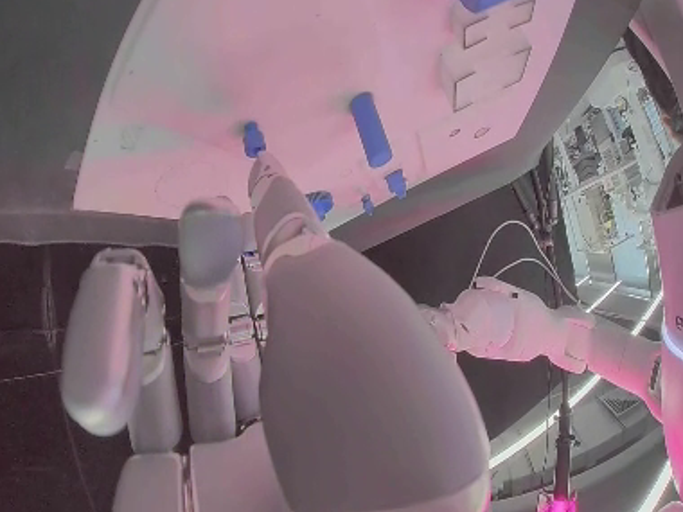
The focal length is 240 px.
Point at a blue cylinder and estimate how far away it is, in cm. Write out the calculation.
Position in the image: (363, 110)
Edge pixels: (358, 96), (382, 164)
Size in pixels = sqrt((382 - 358)^2 + (164 - 96)^2) = 72 px
Actual size ≈ 4.1 cm
Distance from the camera = focal length * actual size / size in pixels = 240 * 4.1 / 72 = 13.7 cm
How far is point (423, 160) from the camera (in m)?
0.28
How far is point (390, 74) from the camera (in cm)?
13.8
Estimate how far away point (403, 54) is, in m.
0.12
